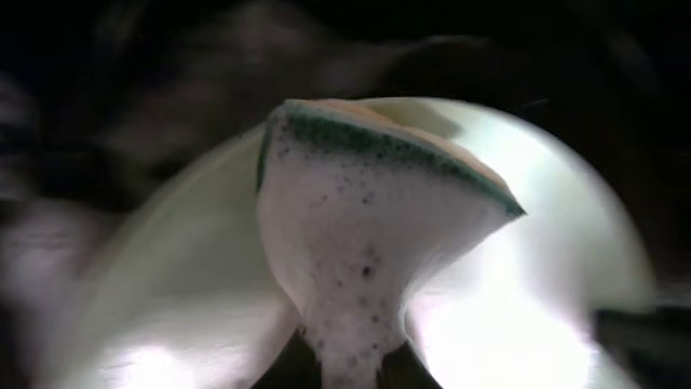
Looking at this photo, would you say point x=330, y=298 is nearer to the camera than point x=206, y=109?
yep
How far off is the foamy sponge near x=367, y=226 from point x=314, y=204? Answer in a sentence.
The segment joining point x=314, y=204 and the foamy sponge near x=367, y=226 has a length of 1.2 cm.
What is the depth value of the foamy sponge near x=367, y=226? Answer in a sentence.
From the lens, the foamy sponge near x=367, y=226 is about 7.5 cm away.
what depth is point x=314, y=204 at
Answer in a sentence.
Point x=314, y=204 sits 7.6 cm from the camera.
